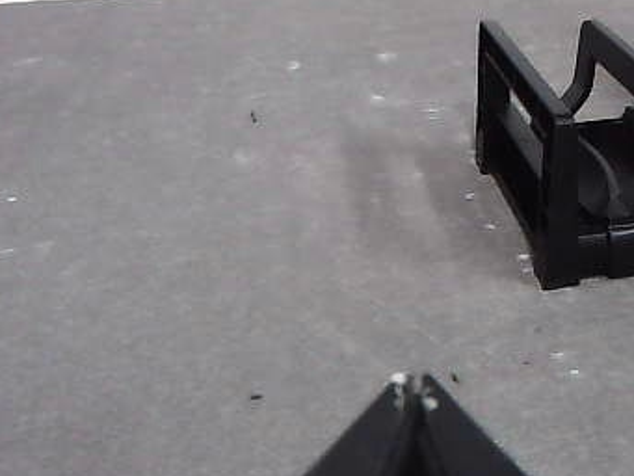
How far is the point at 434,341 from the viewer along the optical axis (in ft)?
1.061

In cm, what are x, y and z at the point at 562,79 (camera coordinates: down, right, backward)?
(-10.3, 15.8, -53.0)

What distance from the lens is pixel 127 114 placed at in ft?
1.731

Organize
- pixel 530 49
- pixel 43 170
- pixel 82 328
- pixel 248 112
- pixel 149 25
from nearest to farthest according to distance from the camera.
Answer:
1. pixel 82 328
2. pixel 43 170
3. pixel 248 112
4. pixel 530 49
5. pixel 149 25

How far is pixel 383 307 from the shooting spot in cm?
34.3

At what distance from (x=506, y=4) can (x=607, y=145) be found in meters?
0.279

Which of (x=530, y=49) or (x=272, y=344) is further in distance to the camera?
(x=530, y=49)

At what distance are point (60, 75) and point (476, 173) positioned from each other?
0.308 m

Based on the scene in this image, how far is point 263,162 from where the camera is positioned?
0.462m

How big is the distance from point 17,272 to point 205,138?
142 mm

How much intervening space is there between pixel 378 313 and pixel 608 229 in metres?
0.103

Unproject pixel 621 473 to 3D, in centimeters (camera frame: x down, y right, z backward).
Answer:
(7.5, 9.7, -26.0)

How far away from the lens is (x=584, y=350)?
31.1 cm

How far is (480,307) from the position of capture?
338mm

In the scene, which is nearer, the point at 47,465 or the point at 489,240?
the point at 47,465

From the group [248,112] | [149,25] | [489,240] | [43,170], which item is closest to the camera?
[489,240]

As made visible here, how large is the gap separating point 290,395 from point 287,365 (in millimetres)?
16

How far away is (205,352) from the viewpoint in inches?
13.03

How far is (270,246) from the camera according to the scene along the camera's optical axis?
0.390 metres

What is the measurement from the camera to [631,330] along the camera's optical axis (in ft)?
1.041

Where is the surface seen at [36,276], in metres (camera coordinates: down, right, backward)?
(0.017, -0.121, -0.385)

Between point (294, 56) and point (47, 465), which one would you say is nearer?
point (47, 465)

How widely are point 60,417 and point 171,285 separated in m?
0.080
